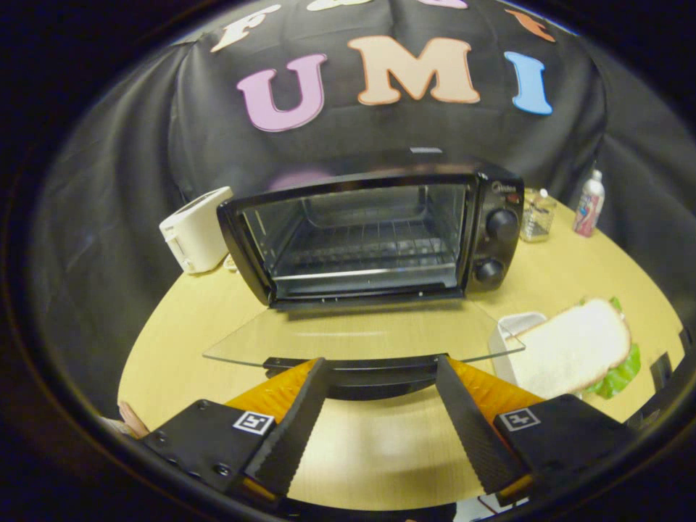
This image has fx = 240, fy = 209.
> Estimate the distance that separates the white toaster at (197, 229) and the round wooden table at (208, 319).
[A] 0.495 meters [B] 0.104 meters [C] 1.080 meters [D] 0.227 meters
[D]
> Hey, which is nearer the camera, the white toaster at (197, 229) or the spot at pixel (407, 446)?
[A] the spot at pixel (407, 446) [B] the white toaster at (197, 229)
[A]
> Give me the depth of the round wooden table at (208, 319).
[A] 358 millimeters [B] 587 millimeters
[A]
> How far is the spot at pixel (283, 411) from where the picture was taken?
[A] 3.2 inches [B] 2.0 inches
[A]
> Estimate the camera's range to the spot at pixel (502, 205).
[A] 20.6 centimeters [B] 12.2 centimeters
[A]
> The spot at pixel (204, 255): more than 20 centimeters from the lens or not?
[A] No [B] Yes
[B]
